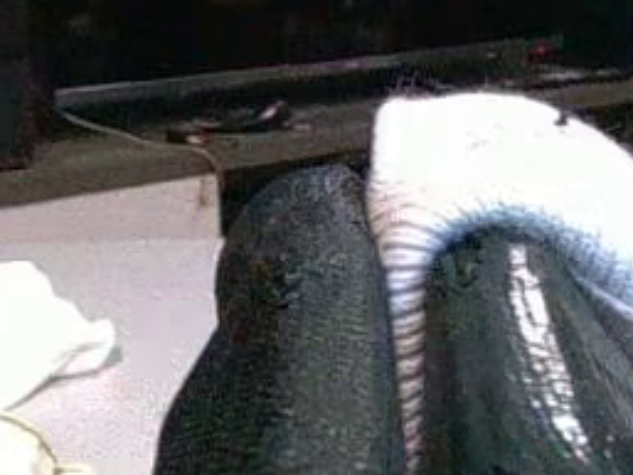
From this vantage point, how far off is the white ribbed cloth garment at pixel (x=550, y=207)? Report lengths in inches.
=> roughly 3.2 in
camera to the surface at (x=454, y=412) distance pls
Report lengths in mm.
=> roughly 67 mm
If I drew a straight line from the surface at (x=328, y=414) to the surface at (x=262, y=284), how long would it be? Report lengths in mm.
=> roughly 16 mm
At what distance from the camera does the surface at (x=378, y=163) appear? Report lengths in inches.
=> roughly 3.4 in
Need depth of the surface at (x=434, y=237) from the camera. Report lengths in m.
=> roughly 0.079 m
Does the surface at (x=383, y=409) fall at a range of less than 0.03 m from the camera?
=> no
